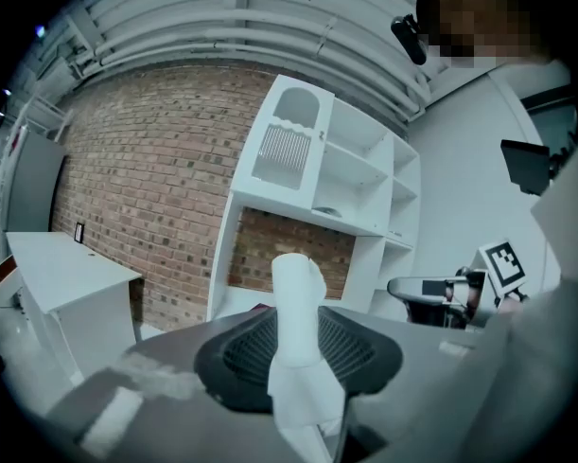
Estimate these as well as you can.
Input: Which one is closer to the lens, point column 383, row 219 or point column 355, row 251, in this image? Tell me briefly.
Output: Point column 383, row 219, it seems.
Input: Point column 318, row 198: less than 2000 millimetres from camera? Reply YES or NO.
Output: YES
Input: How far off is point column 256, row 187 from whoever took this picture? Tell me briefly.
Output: 476 millimetres.
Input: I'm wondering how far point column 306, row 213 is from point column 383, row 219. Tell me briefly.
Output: Around 399 millimetres, point to point.
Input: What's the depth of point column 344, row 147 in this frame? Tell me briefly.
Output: Point column 344, row 147 sits about 825 millimetres away.
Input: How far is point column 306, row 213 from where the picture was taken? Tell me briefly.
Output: Close to 573 millimetres.
